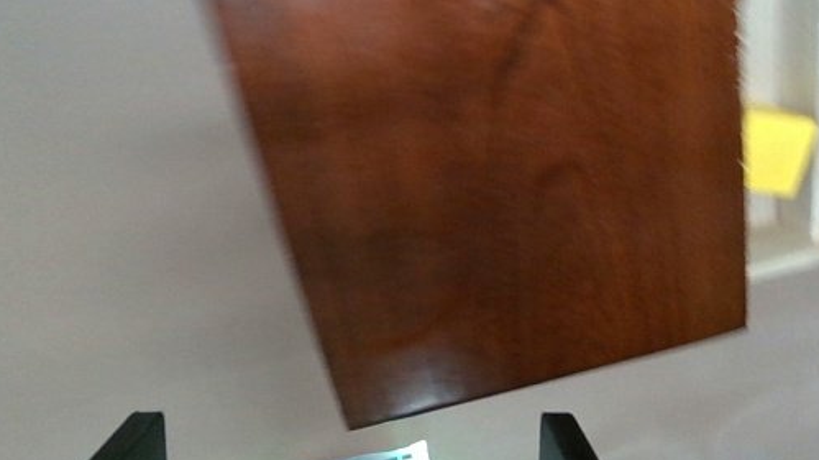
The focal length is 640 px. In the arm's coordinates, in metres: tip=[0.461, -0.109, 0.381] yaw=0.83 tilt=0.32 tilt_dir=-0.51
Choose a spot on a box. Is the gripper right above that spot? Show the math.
Box: at (506, 97)
Where the gripper would land: (346, 175)
Error right in the picture: about 0.082 m
Error up in the picture: about 0.036 m
Picture right, in the arm's axes = (cos(yaw), sin(yaw)) = (cos(0.83), sin(0.83)) = (0.675, 0.738)
Picture up, in the arm's axes = (-sin(yaw), cos(yaw)) = (-0.738, 0.675)
Move = error right * picture right + error up * picture up = 0.082 * (0.675, 0.738) + 0.036 * (-0.738, 0.675) = (0.029, 0.085) m
New position = tip + move = (0.461, -0.109) + (0.029, 0.085) = (0.490, -0.024) m
Distance to move = sqrt(0.029^2 + 0.085^2) = 0.090 m
Lined up (within 0.02 m)? 0.090 >= 0.02, so no
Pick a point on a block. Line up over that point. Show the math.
Block: at (778, 150)
Where the gripper would land: (346, 175)
Error right in the picture: about 0.285 m
Error up in the picture: about -0.025 m (measured in the arm's xy plane; from this camera angle, the point appears above the landing spot)
Picture right, in the arm's axes = (cos(yaw), sin(yaw)) = (cos(0.83), sin(0.83)) = (0.675, 0.738)
Picture up, in the arm's axes = (-sin(yaw), cos(yaw)) = (-0.738, 0.675)
Move = error right * picture right + error up * picture up = 0.285 * (0.675, 0.738) + (-0.025) * (-0.738, 0.675) = (0.211, 0.193) m
New position = tip + move = (0.461, -0.109) + (0.211, 0.193) = (0.672, 0.084) m
Distance to move = sqrt(0.211^2 + 0.193^2) = 0.286 m
Lined up before moving (within 0.02 m)? 0.286 >= 0.02, so no
